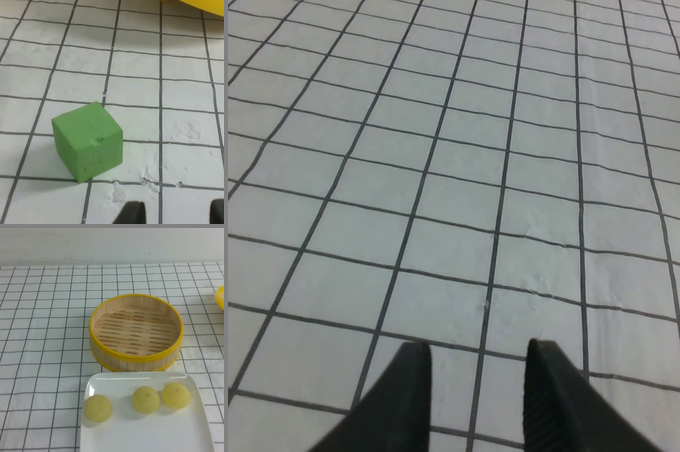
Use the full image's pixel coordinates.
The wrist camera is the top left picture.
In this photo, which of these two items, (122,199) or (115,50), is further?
(115,50)

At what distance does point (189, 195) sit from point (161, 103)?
0.095m

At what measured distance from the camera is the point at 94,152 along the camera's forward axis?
0.243 metres

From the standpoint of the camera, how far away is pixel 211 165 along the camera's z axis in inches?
10.56

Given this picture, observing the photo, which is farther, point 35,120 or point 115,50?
point 115,50

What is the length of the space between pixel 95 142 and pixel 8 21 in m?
0.226

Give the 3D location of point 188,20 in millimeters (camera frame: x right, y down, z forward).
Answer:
(85, -103, 424)

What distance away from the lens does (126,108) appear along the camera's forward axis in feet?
1.029

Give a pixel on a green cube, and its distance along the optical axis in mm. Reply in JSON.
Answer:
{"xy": [88, 140], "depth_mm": 239}

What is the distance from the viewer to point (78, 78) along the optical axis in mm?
343

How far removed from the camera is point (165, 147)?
28.2cm

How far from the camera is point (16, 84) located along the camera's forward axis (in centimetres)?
33.6

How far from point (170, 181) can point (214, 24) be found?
22.9cm

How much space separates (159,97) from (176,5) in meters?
0.173

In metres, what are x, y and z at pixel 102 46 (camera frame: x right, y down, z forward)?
(-0.009, -0.064, 0.381)

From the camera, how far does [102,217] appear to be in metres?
0.238

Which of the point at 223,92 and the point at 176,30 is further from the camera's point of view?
the point at 176,30

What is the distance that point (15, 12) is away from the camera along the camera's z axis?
1.399 ft
